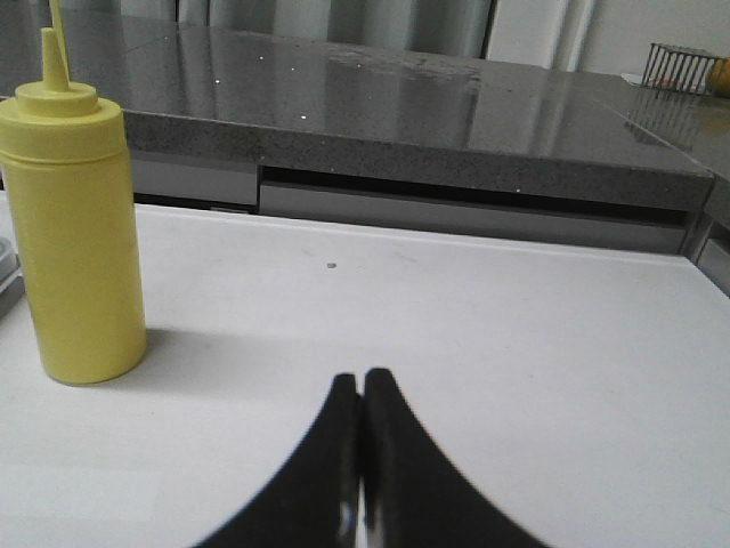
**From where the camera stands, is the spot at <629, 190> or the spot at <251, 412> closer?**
the spot at <251, 412>

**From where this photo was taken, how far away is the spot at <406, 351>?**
~41.3 centimetres

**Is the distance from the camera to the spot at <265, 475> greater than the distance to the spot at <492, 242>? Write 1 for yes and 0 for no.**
0

